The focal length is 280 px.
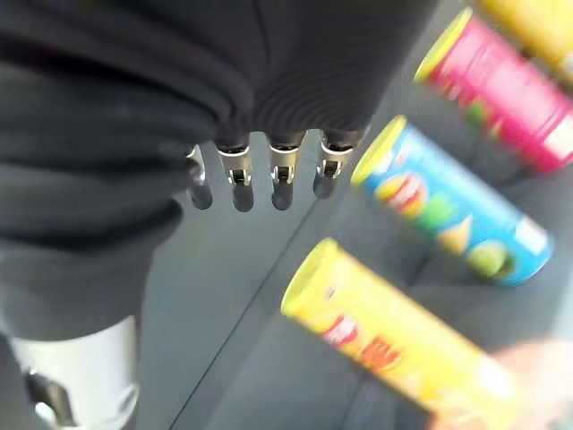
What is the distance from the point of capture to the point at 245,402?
394mm

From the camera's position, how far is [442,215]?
26.9cm

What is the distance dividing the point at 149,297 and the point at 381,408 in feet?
1.10

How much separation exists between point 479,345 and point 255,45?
357 millimetres

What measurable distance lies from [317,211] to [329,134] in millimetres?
320

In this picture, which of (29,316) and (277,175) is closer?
(29,316)

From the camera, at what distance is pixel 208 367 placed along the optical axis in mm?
392

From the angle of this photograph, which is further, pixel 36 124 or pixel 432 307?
pixel 432 307

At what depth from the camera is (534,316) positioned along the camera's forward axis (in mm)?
263

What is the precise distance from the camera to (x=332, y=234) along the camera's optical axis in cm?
42.4

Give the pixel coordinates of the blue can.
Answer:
(457, 202)

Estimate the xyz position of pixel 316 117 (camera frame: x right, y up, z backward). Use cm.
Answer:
(1.3, 3.4, -8.6)

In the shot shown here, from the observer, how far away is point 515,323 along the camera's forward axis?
0.28 metres

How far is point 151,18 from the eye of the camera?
4.4 centimetres

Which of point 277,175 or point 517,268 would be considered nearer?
point 277,175

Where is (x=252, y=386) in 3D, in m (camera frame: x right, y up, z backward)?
(-0.029, -0.220, -0.396)

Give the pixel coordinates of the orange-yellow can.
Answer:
[395,336]

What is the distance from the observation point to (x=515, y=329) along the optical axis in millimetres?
272

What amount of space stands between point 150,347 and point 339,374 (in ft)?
0.88
